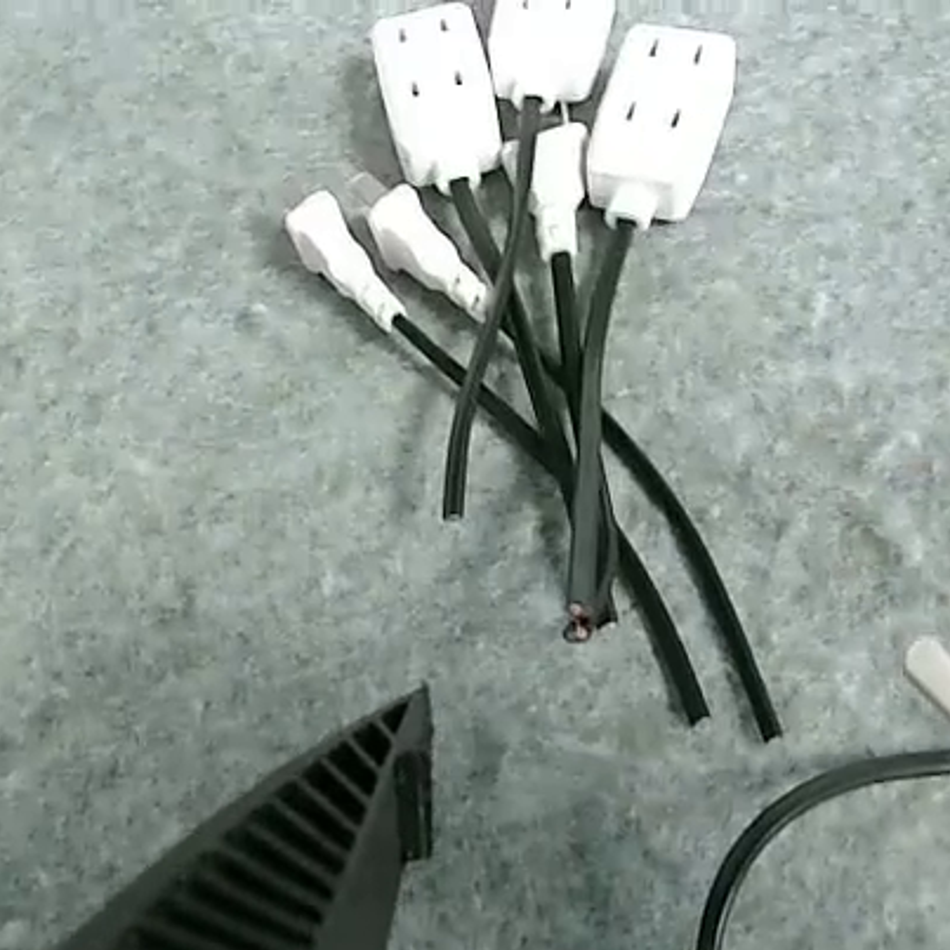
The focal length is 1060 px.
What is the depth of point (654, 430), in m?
0.25
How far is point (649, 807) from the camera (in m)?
0.22
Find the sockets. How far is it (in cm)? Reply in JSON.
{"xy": [661, 119], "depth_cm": 26.6}
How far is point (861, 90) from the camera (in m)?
0.29
